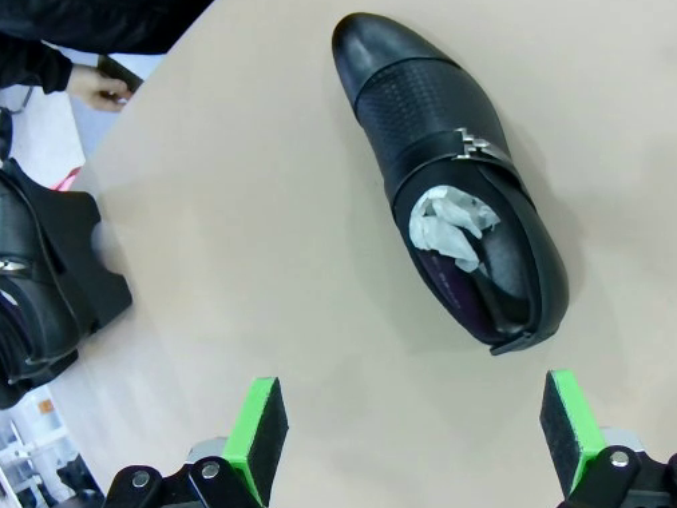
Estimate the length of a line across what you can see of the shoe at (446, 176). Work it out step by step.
Actual size ≈ 8.0 cm
Edge pixels: (389, 202), (508, 150)
Size in pixels = √((508 − 389)² + (202 − 150)²) = 130 px
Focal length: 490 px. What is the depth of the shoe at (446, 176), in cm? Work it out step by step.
Depth = focal length × actual size ÷ size in pixels = 490 × 8.0 ÷ 130 = 30.2 cm
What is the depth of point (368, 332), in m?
0.418
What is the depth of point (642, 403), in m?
0.336
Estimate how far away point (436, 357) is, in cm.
39.8
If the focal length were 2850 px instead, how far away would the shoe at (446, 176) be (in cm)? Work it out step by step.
Depth = focal length × actual size ÷ size in pixels = 2850 × 8.0 ÷ 130 = 175.4 cm
